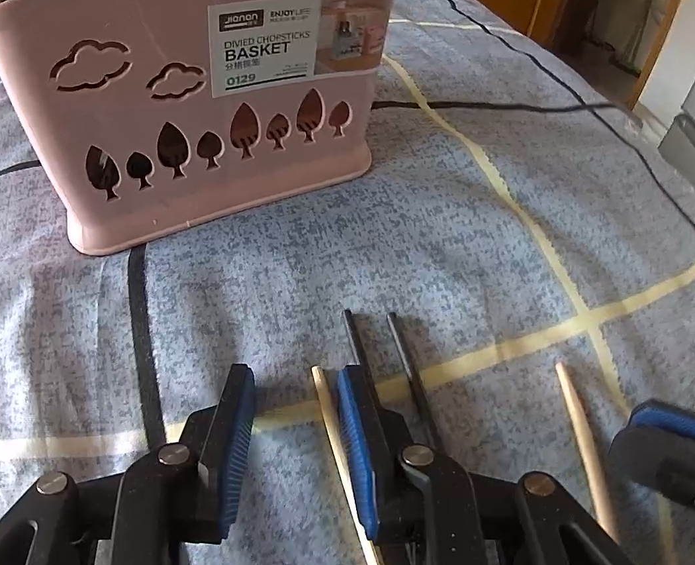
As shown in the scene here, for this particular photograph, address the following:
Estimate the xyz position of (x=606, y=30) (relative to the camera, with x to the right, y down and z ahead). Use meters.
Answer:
(2.228, -2.022, 2.368)

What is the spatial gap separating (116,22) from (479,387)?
0.16 meters

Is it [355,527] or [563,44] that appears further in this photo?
[563,44]

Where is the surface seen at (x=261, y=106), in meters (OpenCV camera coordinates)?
(-0.031, -0.065, 0.138)

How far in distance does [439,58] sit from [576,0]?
3.07m

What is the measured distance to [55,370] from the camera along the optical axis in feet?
0.37

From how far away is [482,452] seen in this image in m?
0.12

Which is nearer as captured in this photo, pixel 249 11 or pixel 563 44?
pixel 249 11

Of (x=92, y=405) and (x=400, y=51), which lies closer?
(x=92, y=405)

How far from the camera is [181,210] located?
15.5 cm

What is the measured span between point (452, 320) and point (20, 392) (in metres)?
0.16

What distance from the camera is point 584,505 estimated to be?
11.1 cm

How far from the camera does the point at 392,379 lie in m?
0.13

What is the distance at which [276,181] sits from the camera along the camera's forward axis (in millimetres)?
169

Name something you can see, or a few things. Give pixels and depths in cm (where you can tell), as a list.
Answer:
- wooden chopstick (337, 446)
- pink chopstick basket (198, 101): 12.2 cm

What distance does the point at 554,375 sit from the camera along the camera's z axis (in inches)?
5.46

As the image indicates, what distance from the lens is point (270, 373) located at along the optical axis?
128 mm

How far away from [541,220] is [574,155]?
85 mm
